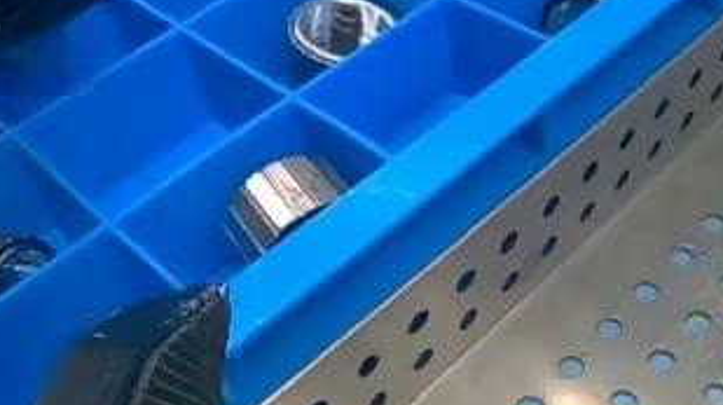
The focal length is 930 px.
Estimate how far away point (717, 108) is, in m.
0.295
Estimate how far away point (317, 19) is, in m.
0.314
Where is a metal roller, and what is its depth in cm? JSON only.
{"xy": [295, 186], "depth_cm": 25.6}
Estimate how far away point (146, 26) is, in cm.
31.1
